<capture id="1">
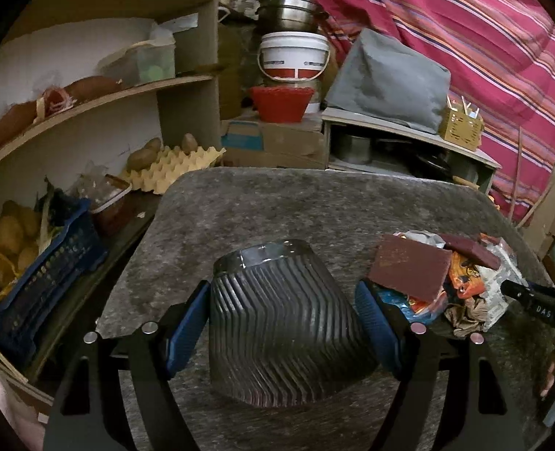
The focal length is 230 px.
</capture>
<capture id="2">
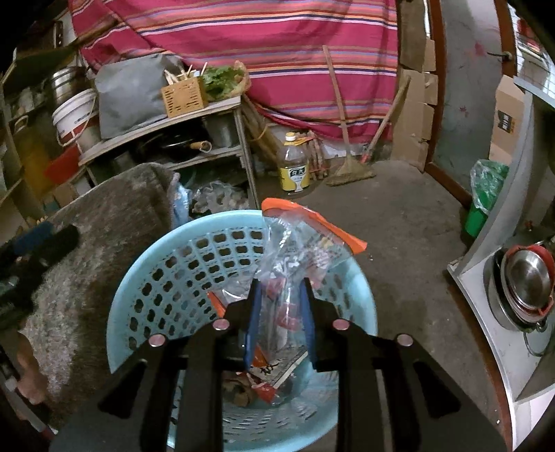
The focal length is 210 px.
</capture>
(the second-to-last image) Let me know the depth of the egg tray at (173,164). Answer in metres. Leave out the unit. 0.635
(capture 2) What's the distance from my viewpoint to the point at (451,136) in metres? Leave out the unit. 0.885
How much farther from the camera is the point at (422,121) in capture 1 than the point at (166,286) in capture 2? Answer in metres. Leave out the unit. 0.431
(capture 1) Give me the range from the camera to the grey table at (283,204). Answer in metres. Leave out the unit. 0.340
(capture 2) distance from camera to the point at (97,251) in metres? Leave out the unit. 0.236
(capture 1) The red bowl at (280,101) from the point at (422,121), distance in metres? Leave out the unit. 0.544
